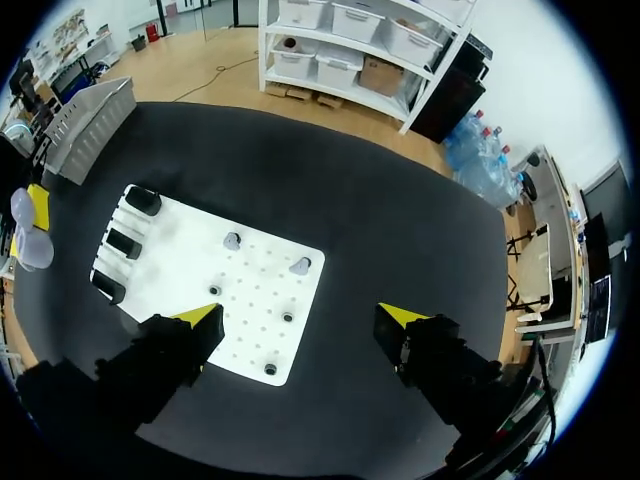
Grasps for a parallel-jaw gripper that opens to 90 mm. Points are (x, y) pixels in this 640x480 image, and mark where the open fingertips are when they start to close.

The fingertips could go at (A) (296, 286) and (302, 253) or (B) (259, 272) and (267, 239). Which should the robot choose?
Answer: A

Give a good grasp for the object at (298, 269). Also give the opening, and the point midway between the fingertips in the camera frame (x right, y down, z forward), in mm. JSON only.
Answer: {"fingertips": [[296, 287], [297, 252]], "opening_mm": 35, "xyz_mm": [-10, 37, 214]}

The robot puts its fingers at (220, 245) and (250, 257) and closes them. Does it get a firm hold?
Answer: Yes

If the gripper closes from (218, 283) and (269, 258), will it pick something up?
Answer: No

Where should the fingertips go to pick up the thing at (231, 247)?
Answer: [[219, 252], [250, 242]]

